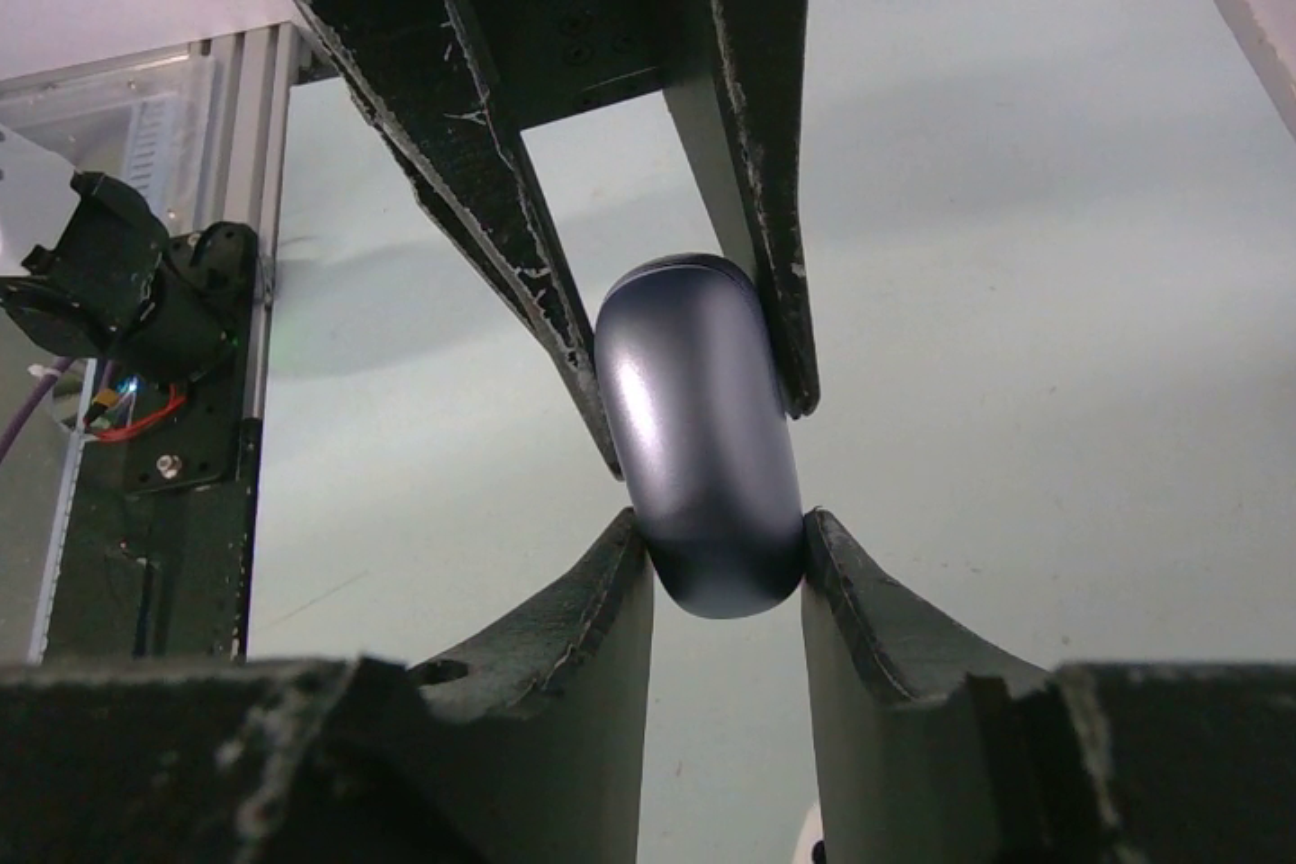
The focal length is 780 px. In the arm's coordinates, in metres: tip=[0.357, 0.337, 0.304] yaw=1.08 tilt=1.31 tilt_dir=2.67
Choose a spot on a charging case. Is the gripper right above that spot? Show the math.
Charging case: at (699, 441)
Spot straight below the gripper: (730, 524)
Offset right in the image ≈ -0.002 m
Offset up in the image ≈ 0.002 m
Image right, in the arm's axes = (cos(yaw), sin(yaw)) = (cos(1.08), sin(1.08)) = (0.471, 0.882)
Image up, in the arm's axes = (-sin(yaw), cos(yaw)) = (-0.882, 0.471)
Move = offset right × image right + offset up × image up = -0.002 × (0.471, 0.882) + 0.002 × (-0.882, 0.471) = (-0.003, -0.001) m
Target = tip + move = (0.357, 0.337) + (-0.003, -0.001) = (0.354, 0.336) m
Length of the move = √((-0.003)² + (-0.001)²) = 0.003 m
Lined up (within 0.02 m)? 0.003 < 0.02, so yes
